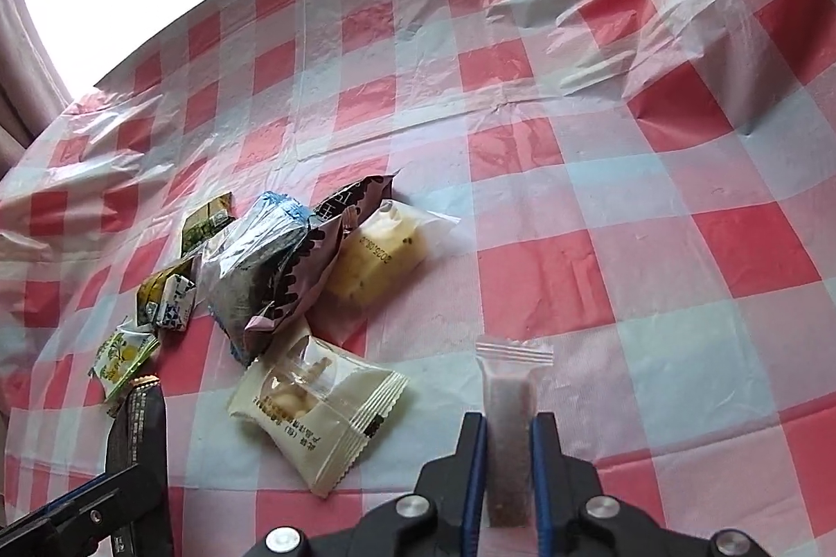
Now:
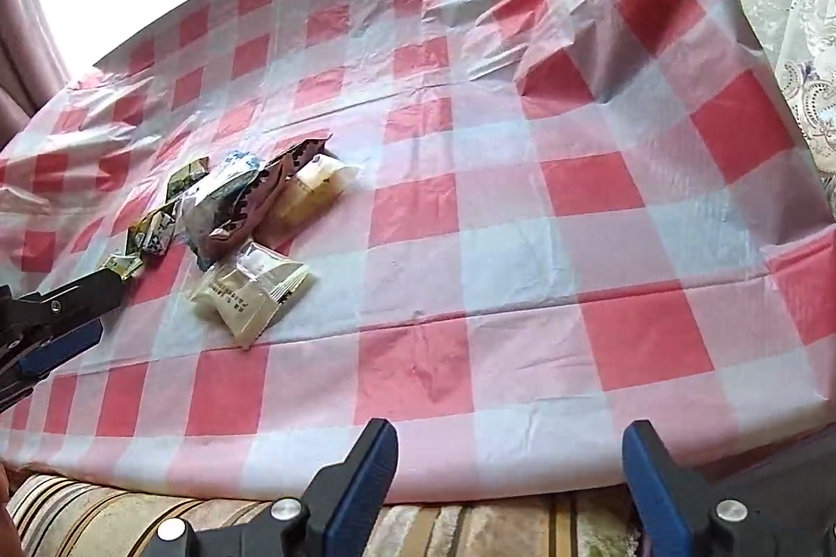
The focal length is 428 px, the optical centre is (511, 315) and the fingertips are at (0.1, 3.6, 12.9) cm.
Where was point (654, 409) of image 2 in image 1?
out of view
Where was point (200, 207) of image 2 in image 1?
[228, 279]
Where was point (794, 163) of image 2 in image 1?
out of view
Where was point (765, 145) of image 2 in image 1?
out of view
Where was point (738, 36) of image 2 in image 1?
out of view
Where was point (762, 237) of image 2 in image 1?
out of view
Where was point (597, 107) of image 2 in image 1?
[738, 139]
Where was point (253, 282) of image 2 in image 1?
[322, 405]
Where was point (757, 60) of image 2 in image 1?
out of view
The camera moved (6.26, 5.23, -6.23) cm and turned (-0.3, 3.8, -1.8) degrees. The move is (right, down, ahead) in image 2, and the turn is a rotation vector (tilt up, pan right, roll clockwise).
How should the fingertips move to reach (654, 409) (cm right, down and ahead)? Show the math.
Same point in image 1: out of view, so can't triangulate
Depth ≈ 17.6 cm
Right of the camera ≈ 6.2 cm
Down from the camera ≈ 4.1 cm
Offset = (right, down, depth) - fingertips = (6.2, 4.1, 17.6) - (0.1, 3.6, 12.9) = (6.1, 0.5, 4.7) cm
Between the fingers? no
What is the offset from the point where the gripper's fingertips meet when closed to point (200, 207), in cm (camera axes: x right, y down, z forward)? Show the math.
Same point in image 1: (228, 279)
Lens distortion: too large to triangulate
Depth ≈ 23.0 cm
Right of the camera ≈ -21.4 cm
Down from the camera ≈ -7.4 cm
Offset = (right, down, depth) - fingertips = (-21.4, -7.4, 23.0) - (0.1, 3.6, 12.9) = (-21.5, -11.0, 10.1) cm
Between the fingers? no
